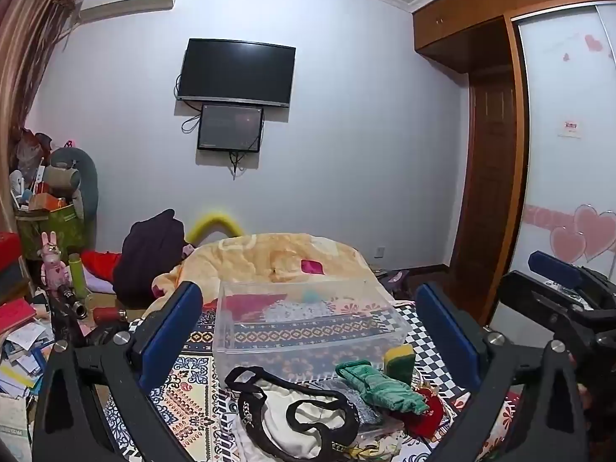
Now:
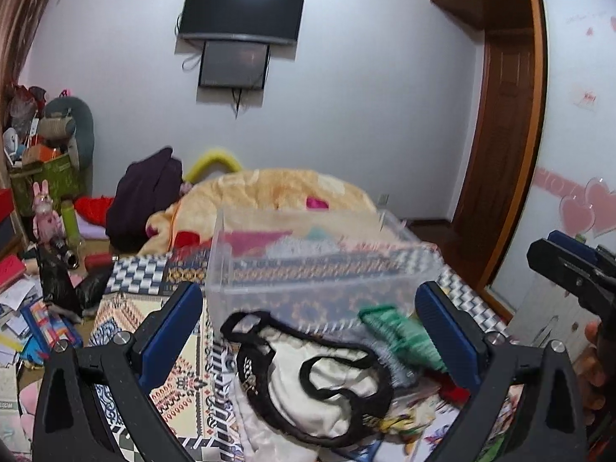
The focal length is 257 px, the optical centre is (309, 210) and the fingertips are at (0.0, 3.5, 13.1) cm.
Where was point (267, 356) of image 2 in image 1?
[261, 399]
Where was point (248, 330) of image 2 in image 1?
[247, 381]
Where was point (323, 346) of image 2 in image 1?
[305, 393]
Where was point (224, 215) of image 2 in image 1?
[225, 282]
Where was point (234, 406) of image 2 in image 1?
[236, 438]
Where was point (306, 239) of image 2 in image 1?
[299, 302]
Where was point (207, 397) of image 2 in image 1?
[214, 431]
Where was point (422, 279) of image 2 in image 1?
[399, 334]
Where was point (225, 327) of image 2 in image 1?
[228, 379]
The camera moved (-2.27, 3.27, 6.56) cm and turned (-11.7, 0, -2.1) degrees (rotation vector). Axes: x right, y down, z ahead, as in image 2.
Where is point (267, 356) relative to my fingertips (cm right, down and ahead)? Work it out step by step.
Same point in image 1: (261, 399)
Lens distortion: too large to triangulate
Estimated depth ≈ 17.0 cm
Right of the camera ≈ -3.2 cm
Down from the camera ≈ 11.0 cm
From the fingertips = (right, down, depth) − fingertips = (-3.2, 11.0, 17.0) − (0.0, 3.5, 13.1) = (-3.2, 7.5, 3.9) cm
Would closing now pinch that exact spot? no
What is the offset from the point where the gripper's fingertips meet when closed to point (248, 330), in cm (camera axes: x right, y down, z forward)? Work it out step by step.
Same point in image 1: (247, 381)
Lens distortion: too large to triangulate
Estimated depth ≈ 19.3 cm
Right of the camera ≈ -5.1 cm
Down from the camera ≈ 10.0 cm
From the fingertips = (right, down, depth) − fingertips = (-5.1, 10.0, 19.3) − (0.0, 3.5, 13.1) = (-5.1, 6.5, 6.2) cm
Would closing now pinch that exact spot? no
